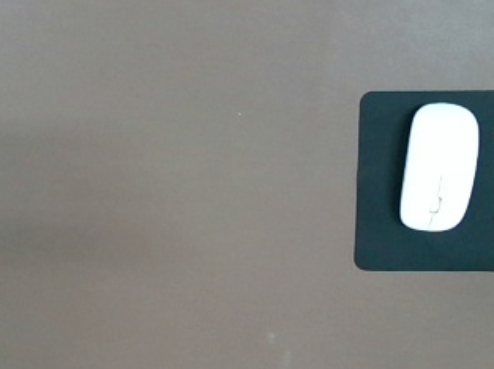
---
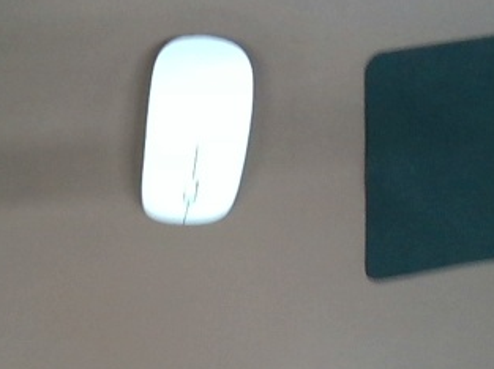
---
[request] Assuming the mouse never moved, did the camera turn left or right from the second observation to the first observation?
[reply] Left.
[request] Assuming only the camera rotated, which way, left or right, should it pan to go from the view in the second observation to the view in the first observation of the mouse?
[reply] Left.
